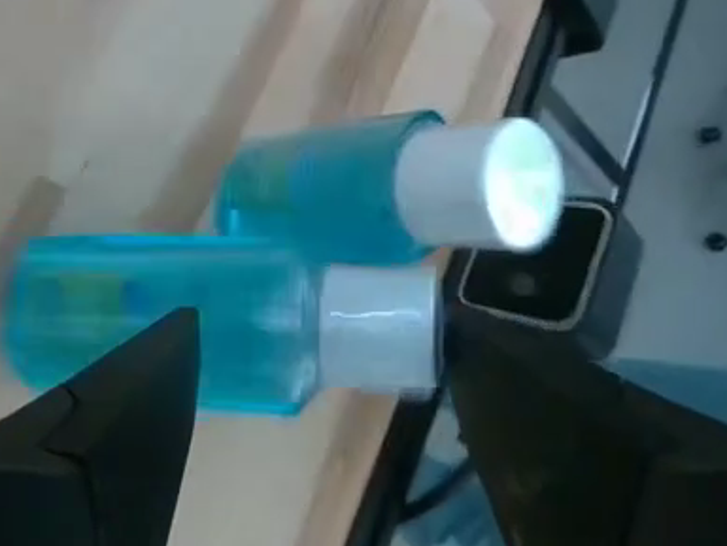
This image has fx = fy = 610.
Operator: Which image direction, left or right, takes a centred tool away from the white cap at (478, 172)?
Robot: left
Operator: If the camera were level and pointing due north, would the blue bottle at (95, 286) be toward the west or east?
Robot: west
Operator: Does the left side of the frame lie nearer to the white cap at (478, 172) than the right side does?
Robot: no
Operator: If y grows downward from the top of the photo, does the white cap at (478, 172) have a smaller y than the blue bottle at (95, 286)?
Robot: yes
